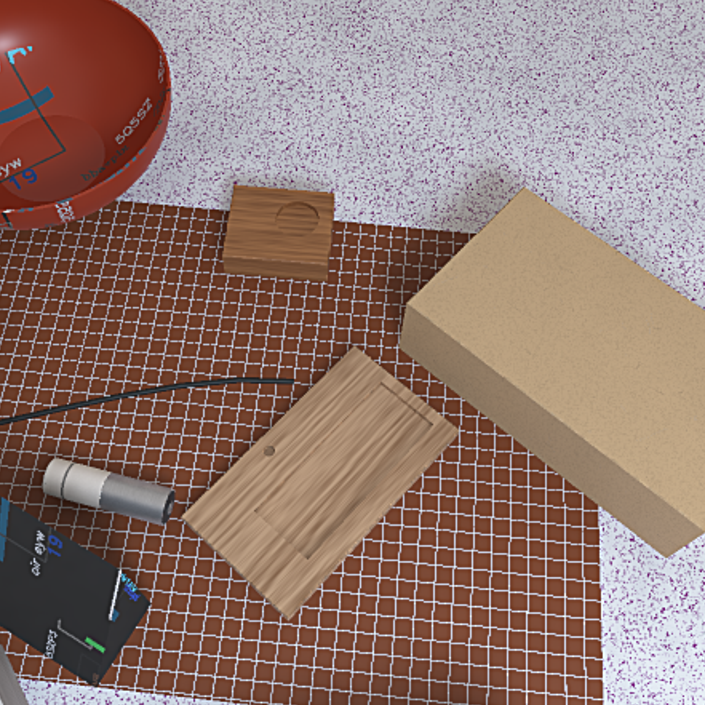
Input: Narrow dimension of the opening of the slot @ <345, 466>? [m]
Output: 0.041
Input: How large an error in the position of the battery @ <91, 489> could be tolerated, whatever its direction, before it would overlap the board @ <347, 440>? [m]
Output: 0.006
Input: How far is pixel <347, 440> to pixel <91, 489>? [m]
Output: 0.146
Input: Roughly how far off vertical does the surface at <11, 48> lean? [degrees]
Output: 41
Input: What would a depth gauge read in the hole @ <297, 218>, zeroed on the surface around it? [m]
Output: 0.004
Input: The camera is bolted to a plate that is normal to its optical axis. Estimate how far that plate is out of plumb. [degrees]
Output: 63
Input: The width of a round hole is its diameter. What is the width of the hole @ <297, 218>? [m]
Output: 0.027
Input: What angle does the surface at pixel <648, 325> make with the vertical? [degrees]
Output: 90
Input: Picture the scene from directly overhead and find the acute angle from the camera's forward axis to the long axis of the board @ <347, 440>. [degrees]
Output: 38
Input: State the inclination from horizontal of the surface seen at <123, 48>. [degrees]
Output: 58
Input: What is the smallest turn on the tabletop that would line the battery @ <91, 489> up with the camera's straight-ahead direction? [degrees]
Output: 80
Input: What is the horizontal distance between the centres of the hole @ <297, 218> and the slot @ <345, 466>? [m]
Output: 0.164
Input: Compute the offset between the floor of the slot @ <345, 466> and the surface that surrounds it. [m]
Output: 0.004
